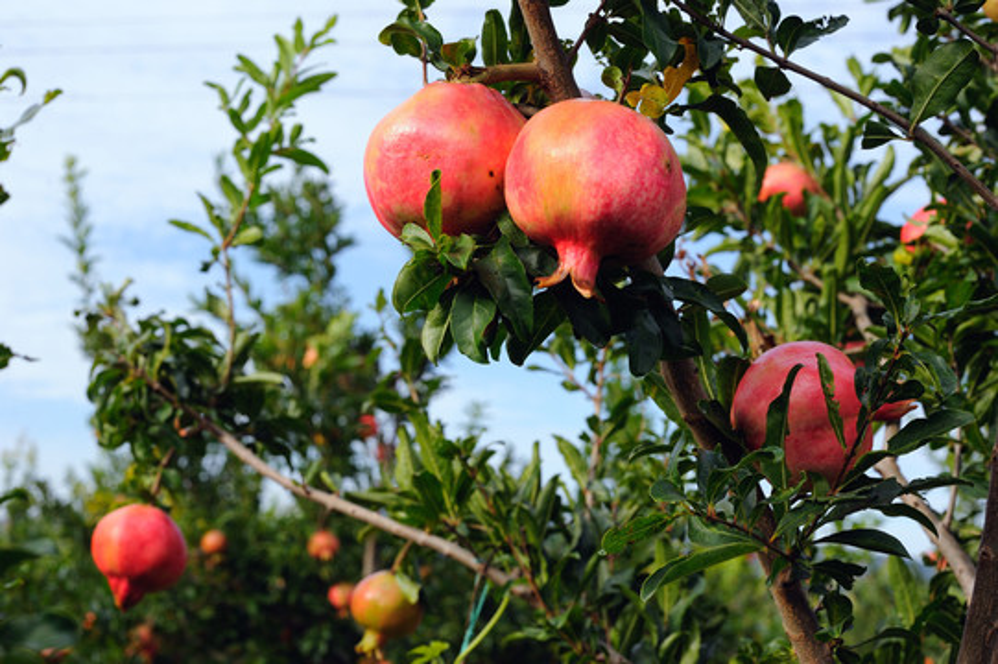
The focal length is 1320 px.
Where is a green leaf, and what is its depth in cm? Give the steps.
Position in the image: (694, 565)
Edges: (642, 585), (757, 543)
Size in the image = √((757 − 642)² + (585 − 543)²) = 122 px
Real size ≈ 6.1 cm
Distance = focal length × real size / size in the image = 1320 × 6.1 / 122 = 66.0 cm
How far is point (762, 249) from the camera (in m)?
1.203
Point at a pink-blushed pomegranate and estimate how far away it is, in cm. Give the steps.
Position in the image: (594, 187)
Edges: (532, 118), (653, 255)
Size in the image = √((653 − 532)² + (255 − 118)²) = 183 px
Real size ≈ 8.4 cm
Distance = focal length × real size / size in the image = 1320 × 8.4 / 183 = 60.6 cm
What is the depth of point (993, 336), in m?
0.959
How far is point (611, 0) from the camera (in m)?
0.686
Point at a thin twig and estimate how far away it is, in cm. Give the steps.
Position in the image: (939, 533)
Edges: (890, 425), (973, 592)
Size in the image = √((973 − 890)² + (592 − 425)²) = 186 px
Real size ≈ 12.9 cm
Distance = focal length × real size / size in the image = 1320 × 12.9 / 186 = 91.5 cm
